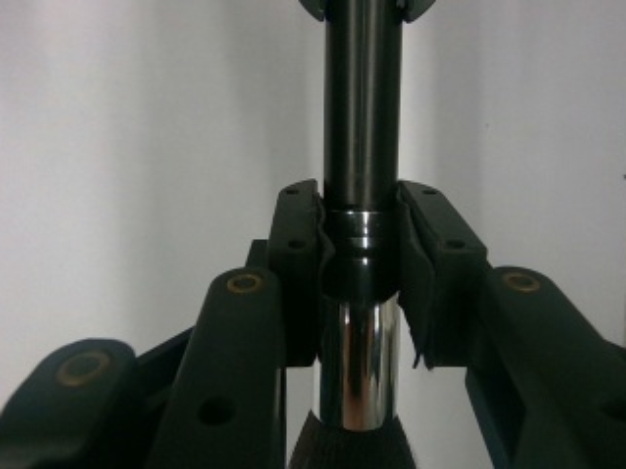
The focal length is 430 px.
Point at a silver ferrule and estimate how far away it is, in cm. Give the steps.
Pixel: (354, 403)
Edge pixels: (353, 430), (359, 305)
Size in the image = √((359 - 353)² + (430 - 305)²) = 125 px
Physical size ≈ 2.7 cm
Distance = focal length · physical size / size in the image = 430 · 2.7 / 125 = 9.3 cm
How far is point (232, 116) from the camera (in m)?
0.179
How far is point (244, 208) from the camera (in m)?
0.182
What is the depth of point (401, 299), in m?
0.088
